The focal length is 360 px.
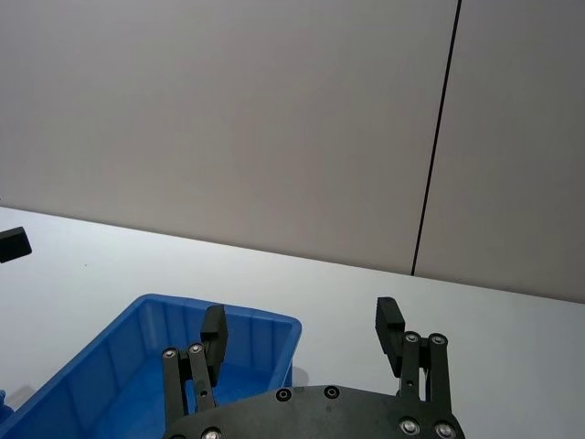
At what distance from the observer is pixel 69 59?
0.61m

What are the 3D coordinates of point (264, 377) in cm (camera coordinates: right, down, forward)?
(-2.8, 16.5, 37.7)

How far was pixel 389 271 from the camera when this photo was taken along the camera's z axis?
588mm

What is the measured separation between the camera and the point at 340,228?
0.59m

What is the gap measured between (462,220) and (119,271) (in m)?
0.53

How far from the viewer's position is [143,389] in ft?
1.17

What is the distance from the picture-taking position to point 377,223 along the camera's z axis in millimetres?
564

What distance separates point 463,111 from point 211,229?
449 mm

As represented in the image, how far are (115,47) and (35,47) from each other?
16.8cm

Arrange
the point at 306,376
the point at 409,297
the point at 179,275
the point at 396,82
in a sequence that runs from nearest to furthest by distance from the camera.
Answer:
the point at 306,376 < the point at 396,82 < the point at 409,297 < the point at 179,275

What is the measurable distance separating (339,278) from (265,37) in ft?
1.22

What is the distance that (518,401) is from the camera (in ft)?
1.18

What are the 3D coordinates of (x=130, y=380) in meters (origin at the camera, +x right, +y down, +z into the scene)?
(-0.164, 0.163, 0.364)

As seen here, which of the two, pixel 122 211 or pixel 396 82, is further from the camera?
pixel 122 211

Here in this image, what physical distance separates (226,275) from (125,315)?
0.21 m

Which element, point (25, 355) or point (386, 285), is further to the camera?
point (386, 285)

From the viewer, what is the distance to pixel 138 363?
1.237 feet

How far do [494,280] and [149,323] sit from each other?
0.49 metres

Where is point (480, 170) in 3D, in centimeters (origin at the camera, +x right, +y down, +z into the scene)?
(25.9, -6.8, 49.0)

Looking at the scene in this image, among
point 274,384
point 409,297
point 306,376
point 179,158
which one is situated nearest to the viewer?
point 274,384

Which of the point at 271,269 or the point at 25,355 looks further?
the point at 271,269

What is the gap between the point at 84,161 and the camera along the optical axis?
0.69 meters

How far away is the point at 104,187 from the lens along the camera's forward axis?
0.70 metres
